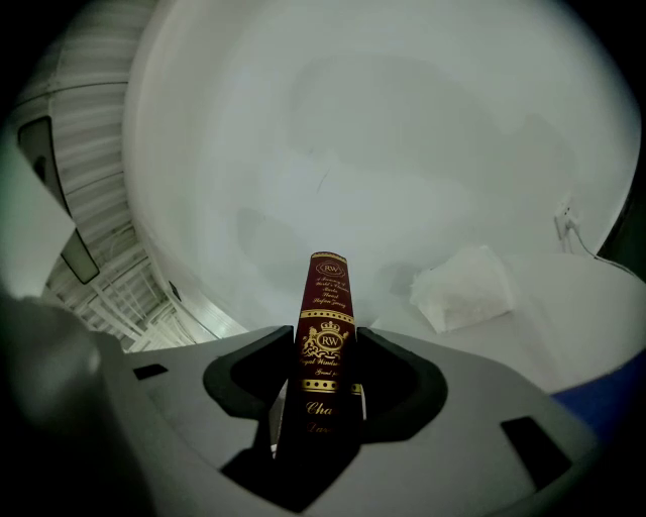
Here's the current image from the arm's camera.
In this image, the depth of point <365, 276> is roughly 351 mm.
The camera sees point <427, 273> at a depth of 292 mm.
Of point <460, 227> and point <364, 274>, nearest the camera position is point <460, 227>.
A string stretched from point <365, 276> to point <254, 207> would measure 323 mm.
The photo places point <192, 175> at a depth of 372 mm.
